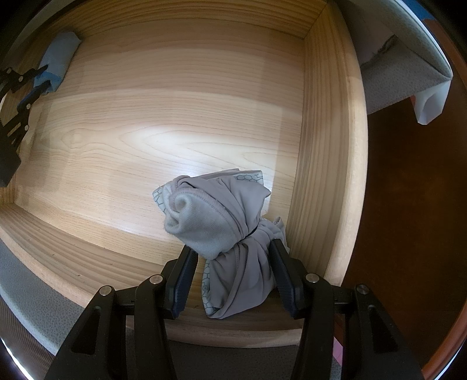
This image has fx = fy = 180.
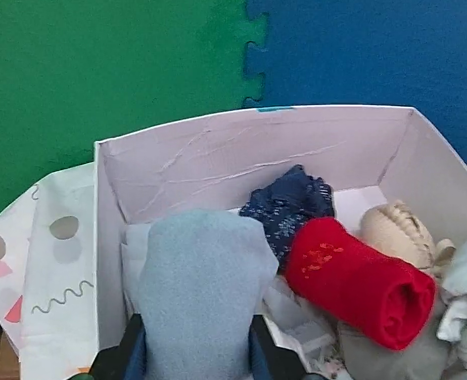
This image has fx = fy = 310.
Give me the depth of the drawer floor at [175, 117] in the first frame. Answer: 0.123 meters
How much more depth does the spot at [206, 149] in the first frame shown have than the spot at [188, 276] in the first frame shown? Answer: 0.044 meters
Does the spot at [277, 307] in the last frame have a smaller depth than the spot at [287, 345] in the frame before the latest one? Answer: nope
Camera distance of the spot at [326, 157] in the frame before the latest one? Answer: 0.092 meters
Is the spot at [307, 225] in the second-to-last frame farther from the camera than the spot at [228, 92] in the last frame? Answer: nope
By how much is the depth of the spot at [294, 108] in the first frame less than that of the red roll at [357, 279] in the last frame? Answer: 0.027 meters
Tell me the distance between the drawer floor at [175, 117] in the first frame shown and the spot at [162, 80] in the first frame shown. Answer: 0.040 meters
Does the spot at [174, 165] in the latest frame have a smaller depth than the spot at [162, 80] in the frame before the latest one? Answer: nope
